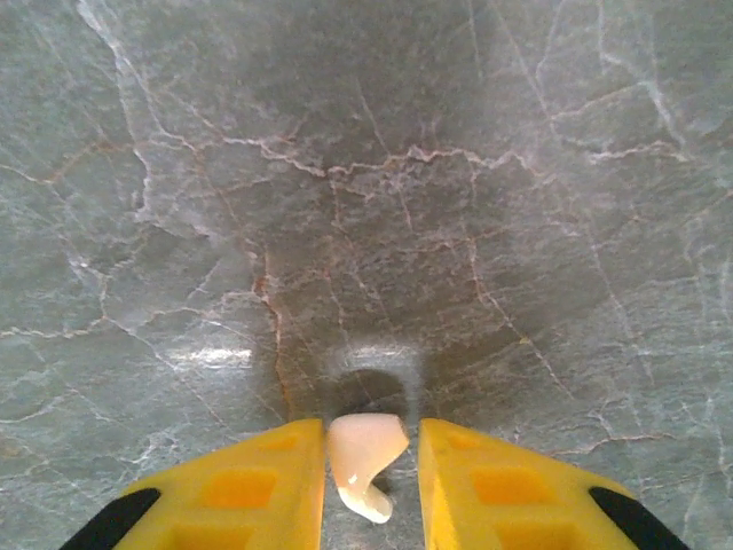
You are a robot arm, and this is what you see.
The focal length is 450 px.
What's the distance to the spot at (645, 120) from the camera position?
Roughly 6.9 centimetres from the viewpoint.
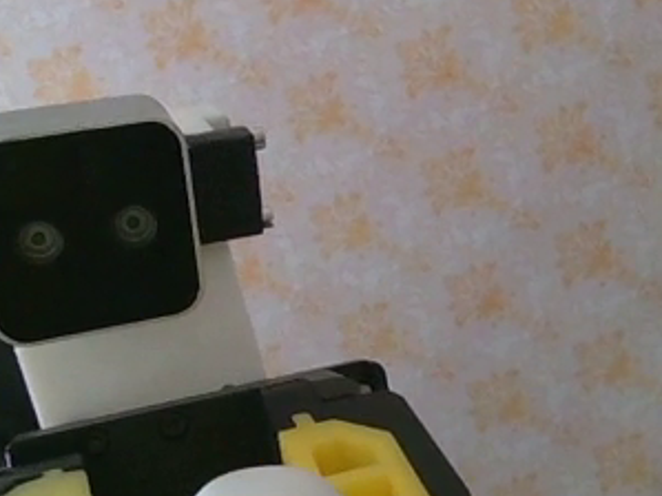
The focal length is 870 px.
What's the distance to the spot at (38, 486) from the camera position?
Roughly 14.8 centimetres from the viewpoint.
